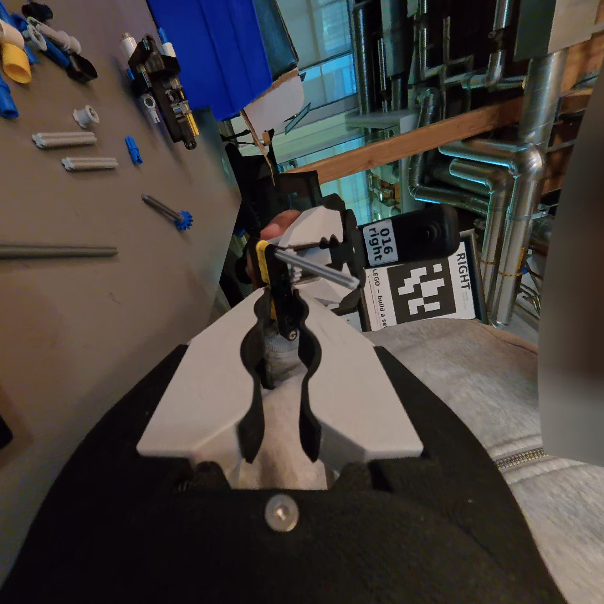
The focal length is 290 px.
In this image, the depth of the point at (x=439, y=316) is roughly 767 mm.
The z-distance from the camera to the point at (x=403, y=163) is 4110 mm.
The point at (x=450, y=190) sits 3513 mm from the camera.
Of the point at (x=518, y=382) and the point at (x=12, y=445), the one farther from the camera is the point at (x=518, y=382).
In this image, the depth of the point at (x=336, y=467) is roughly 73 mm.
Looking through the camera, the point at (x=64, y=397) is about 85 mm away.
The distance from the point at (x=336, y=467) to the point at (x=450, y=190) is 4063 mm.
